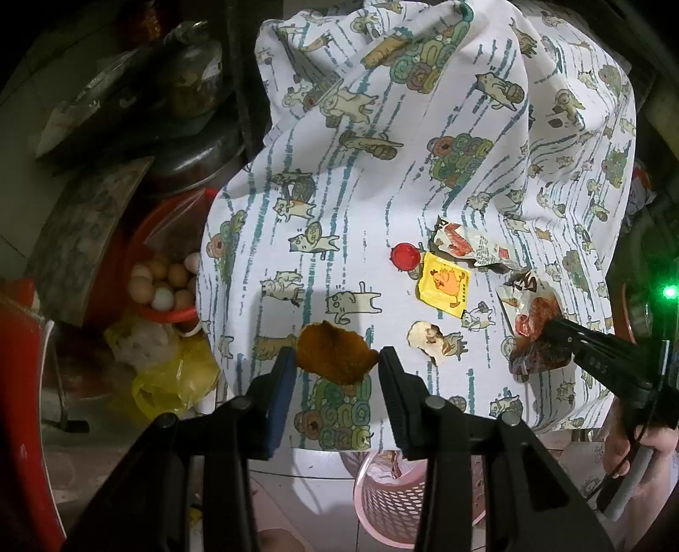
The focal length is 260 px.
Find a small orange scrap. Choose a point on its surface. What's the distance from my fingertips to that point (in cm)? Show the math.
Where the fingertips would meet: at (336, 353), depth ≈ 13.1 cm
Small orange scrap: at (335, 353), depth ≈ 12.1 cm
Forward = object depth - fingertip depth = 12.1 - 13.1 = -1.0 cm
Right of the fingertips ≈ 0.0 cm
Down from the fingertips ≈ -0.3 cm
Straight-line distance = √(forward² + right² + down²) = √((-1.0)² + 0.0² + (-0.3)²) = 1.0 cm
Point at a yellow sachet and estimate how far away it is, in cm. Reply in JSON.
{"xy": [444, 282], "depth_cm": 25.2}
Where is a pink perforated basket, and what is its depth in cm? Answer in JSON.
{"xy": [392, 501], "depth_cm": 36.4}
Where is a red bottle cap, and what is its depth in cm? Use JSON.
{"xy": [406, 257], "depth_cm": 26.0}
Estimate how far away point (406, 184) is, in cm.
25.7
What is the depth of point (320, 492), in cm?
41.7
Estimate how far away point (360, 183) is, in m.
0.248
